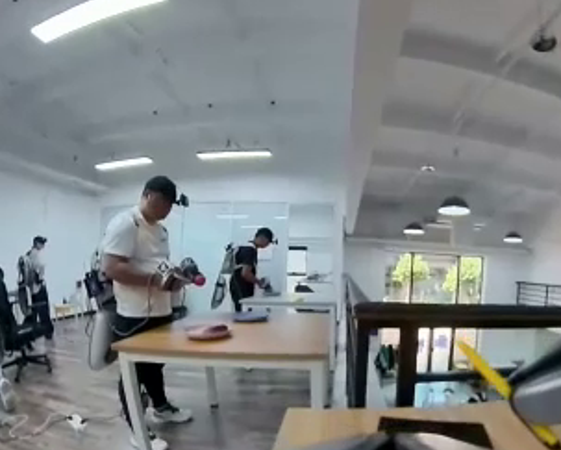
What depth would a depth sensor at the camera report for the knife at (504, 387)? I need it in m. Leave out the unit.
0.11

Find the depth of the spot at pixel (360, 402). I need it in m. Leave out the unit.
0.73

Say whether the spot at pixel (523, 258) is located less than 2 meters from the camera that shot this.
no

depth of the spot at pixel (195, 78)
I need it in m. Leave out the unit.
4.20

What's the z-distance of the spot at pixel (391, 278) from the camera? I need it in m. Leave out the unit.
5.70

Find the distance between the spot at pixel (156, 156) and the camera. I need it in m. Leave out the unit.
6.31

Measure the spot at pixel (286, 225) to the spot at pixel (523, 258), straight line. I need it in m. Leave out the unit.
5.82

